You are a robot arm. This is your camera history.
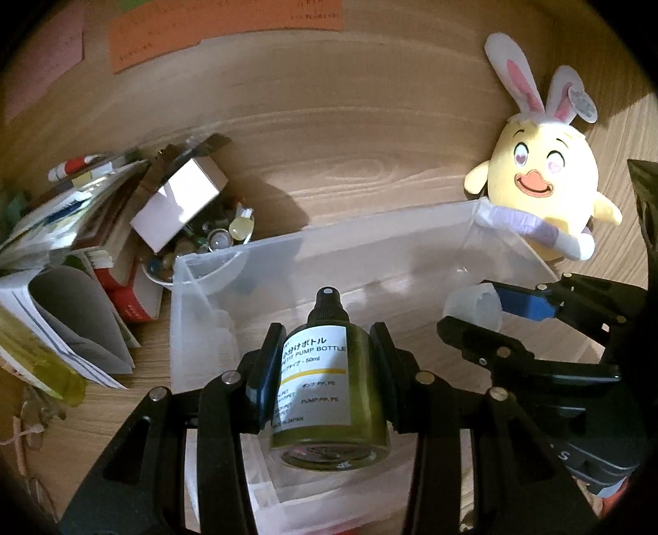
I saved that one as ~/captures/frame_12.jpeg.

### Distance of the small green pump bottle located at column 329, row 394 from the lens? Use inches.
2.8 inches

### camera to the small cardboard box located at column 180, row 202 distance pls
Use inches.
5.8 inches

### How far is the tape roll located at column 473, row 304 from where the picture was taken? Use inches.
5.1 inches

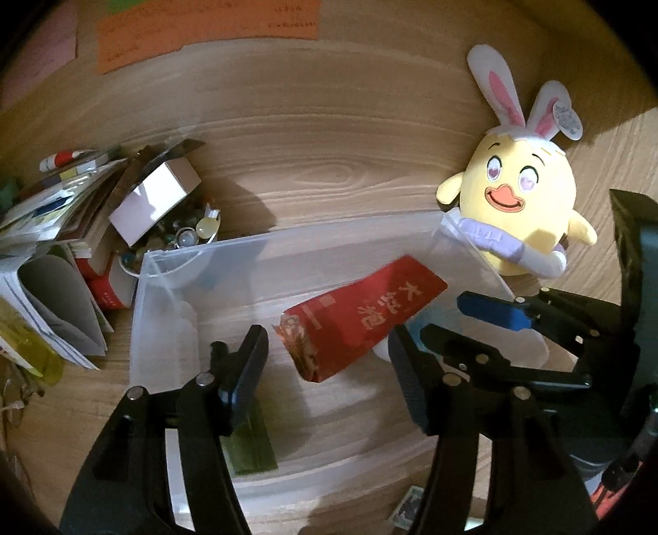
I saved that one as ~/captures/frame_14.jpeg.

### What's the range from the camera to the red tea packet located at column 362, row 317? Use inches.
7.2 inches

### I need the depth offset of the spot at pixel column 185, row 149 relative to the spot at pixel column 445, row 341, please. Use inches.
2.4 inches

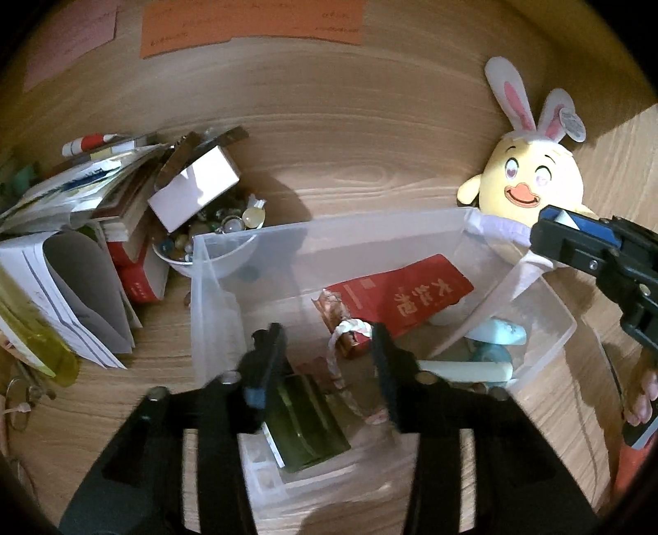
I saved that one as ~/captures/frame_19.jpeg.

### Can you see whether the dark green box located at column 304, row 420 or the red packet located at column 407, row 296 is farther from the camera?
The red packet

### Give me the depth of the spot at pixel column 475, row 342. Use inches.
7.2 inches

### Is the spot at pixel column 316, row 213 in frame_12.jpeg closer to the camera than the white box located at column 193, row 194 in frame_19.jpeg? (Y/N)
N

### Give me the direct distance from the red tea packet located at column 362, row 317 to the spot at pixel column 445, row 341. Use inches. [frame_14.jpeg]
2.7 inches

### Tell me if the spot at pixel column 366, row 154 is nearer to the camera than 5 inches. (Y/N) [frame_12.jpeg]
N

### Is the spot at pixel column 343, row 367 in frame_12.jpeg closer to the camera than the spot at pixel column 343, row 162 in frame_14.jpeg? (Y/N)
Y

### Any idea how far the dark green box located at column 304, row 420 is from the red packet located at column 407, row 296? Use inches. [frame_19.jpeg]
5.0 inches

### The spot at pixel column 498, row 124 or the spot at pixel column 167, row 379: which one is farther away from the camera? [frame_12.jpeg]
The spot at pixel column 498, row 124

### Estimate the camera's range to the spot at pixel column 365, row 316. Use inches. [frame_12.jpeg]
8.0 inches

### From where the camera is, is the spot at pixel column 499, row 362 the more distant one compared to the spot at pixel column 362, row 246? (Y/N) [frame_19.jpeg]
N

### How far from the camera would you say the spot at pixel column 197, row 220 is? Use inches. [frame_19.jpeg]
7.4 inches

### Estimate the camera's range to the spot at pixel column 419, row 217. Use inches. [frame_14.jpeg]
8.2 inches

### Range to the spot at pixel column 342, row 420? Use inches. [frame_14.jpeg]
6.3 inches

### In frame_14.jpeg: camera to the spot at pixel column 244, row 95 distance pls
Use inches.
7.1 inches

